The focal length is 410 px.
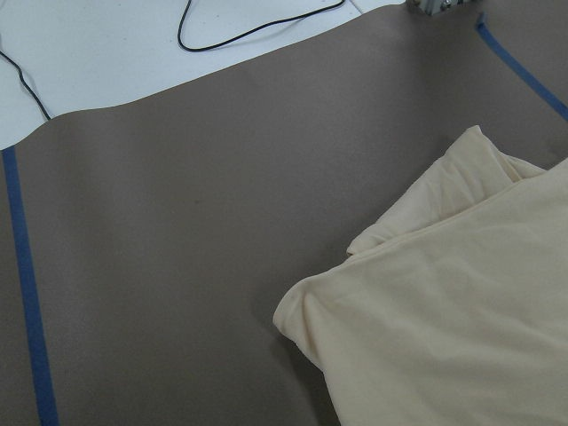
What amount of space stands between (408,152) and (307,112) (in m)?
0.084

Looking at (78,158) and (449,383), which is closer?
(449,383)

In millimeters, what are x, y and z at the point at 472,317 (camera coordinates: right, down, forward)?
(109, 59, 240)

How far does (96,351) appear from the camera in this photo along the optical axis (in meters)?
0.244

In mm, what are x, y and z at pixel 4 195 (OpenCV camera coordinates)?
(-205, -15, 302)

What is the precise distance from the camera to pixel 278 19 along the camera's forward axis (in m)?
0.545

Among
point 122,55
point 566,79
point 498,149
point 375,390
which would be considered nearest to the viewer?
point 375,390

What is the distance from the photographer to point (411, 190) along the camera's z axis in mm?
284

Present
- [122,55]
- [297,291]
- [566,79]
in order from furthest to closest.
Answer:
1. [122,55]
2. [566,79]
3. [297,291]

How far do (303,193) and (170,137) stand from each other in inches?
4.52

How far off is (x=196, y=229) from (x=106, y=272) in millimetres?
64

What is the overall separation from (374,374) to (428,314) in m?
0.048

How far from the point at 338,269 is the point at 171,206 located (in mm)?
124

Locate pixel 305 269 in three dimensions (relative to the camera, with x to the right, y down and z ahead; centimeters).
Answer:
(1.3, 3.4, 26.1)

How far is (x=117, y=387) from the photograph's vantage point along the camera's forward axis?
0.233m

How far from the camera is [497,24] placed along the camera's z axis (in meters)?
0.361

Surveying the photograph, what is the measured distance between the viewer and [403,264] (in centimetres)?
25.8

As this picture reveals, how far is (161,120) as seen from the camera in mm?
329

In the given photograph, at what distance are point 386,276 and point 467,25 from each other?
25.2 cm

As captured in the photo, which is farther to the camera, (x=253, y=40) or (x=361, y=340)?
(x=253, y=40)

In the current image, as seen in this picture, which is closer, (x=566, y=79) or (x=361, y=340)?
(x=361, y=340)

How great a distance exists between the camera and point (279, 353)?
0.778 ft

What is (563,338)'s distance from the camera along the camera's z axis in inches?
9.10
